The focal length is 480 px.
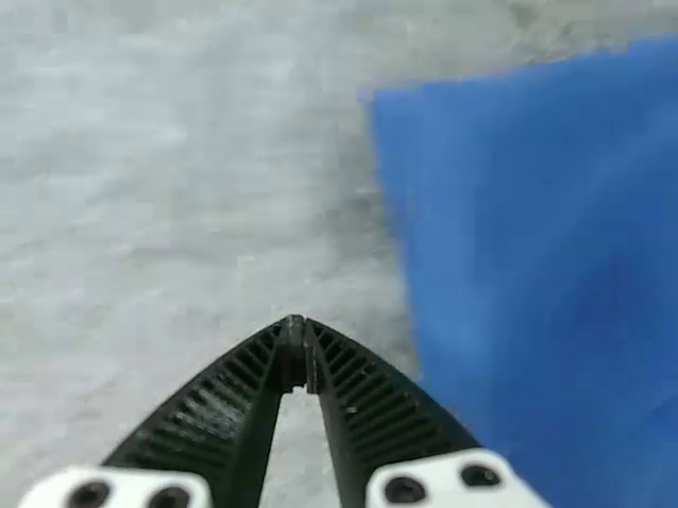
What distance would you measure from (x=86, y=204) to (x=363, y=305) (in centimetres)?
9.0

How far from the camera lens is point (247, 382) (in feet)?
0.327

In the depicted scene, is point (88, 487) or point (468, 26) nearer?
point (88, 487)

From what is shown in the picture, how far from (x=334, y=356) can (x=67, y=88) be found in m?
0.106

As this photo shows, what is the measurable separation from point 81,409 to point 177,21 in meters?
0.126

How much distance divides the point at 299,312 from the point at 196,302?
0.107 ft

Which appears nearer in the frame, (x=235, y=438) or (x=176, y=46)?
(x=235, y=438)

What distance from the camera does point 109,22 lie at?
13.2cm

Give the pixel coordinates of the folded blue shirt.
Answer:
[540, 233]

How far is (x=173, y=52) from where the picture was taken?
0.134 metres

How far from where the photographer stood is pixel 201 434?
0.085 metres

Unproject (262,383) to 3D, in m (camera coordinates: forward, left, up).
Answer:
(0.098, 0.013, -0.027)

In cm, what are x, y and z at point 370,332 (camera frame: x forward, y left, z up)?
(15.6, -1.4, -2.7)

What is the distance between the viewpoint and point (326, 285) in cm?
15.2

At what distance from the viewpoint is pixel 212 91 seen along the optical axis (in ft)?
0.449

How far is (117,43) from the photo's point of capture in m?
0.133

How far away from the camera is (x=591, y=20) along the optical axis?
0.440 ft
